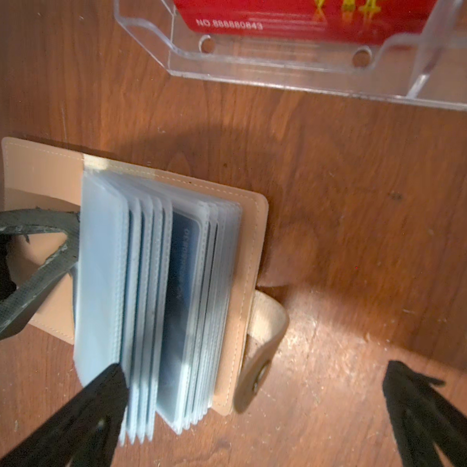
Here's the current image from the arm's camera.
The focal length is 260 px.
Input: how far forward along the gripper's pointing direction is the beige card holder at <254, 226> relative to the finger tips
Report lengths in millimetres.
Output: 38 mm
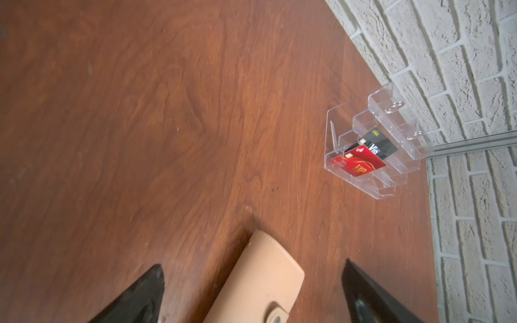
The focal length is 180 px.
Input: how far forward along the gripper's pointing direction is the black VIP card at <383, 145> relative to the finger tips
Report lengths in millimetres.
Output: 211 mm
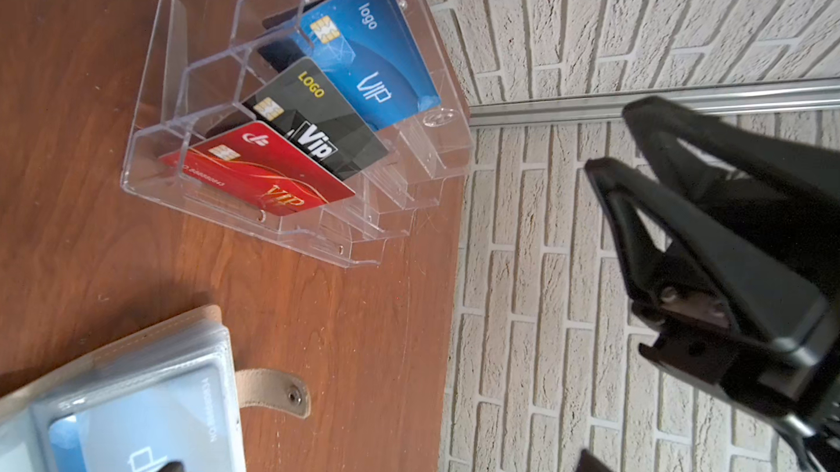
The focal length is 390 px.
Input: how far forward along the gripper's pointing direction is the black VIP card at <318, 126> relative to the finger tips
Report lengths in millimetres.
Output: 121 mm
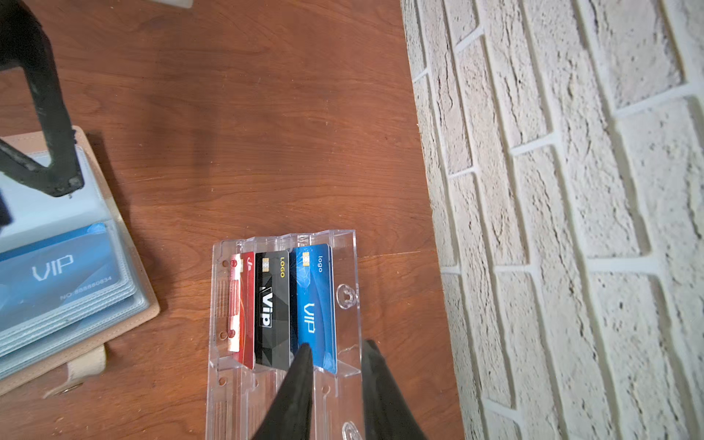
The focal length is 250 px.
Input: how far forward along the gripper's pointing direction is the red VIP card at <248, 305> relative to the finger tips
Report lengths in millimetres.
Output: 94 mm
